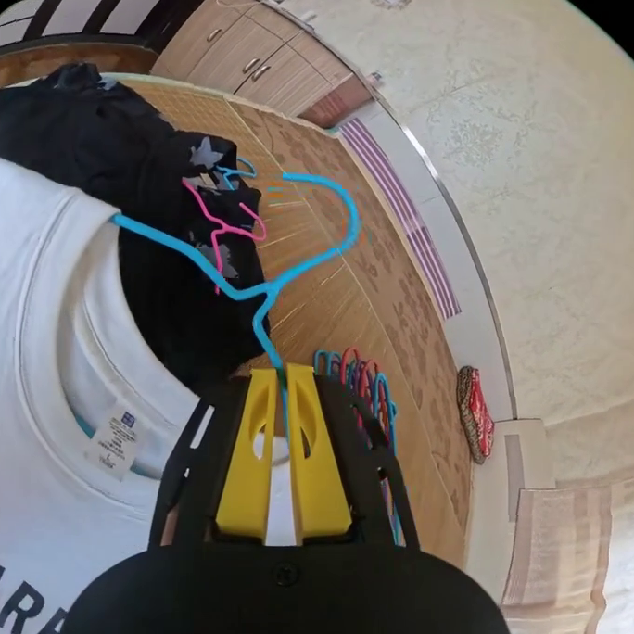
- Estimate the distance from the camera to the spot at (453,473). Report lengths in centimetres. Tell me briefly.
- About 109.4cm.
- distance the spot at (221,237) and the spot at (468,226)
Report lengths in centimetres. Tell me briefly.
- Approximately 167.2cm.
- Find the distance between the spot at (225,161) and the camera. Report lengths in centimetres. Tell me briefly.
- Close to 47.9cm.
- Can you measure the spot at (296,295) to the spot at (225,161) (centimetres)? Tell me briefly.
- I get 31.7cm.
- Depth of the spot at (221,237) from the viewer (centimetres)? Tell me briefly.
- Somewhere near 37.4cm.
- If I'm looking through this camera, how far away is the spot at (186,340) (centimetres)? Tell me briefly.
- The spot at (186,340) sits about 25.1cm away.
